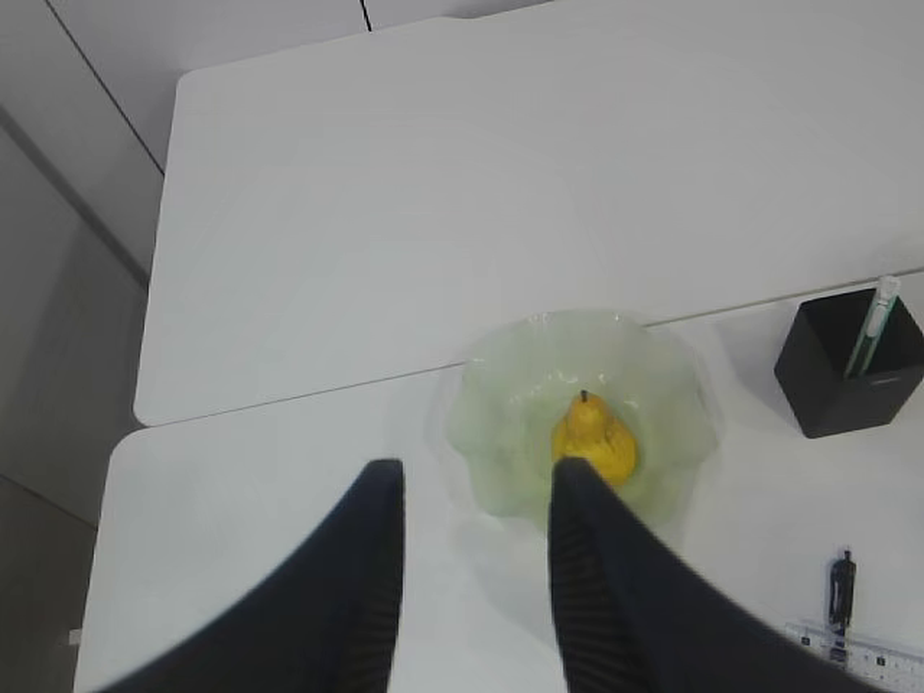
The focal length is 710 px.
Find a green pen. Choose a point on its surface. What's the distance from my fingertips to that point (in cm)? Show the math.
Where the fingertips would meet: at (475, 510), depth ≈ 12.0 cm
Green pen: at (887, 289), depth ≈ 55.4 cm
Forward = object depth - fingertip depth = 55.4 - 12.0 = 43.4 cm
Right of the fingertips ≈ 32.6 cm
Down from the fingertips ≈ -5.8 cm
Straight-line distance = √(forward² + right² + down²) = √(43.4² + 32.6² + (-5.8)²) = 54.6 cm
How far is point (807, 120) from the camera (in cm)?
82.6
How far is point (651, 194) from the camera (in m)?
0.80
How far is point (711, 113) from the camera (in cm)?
85.7
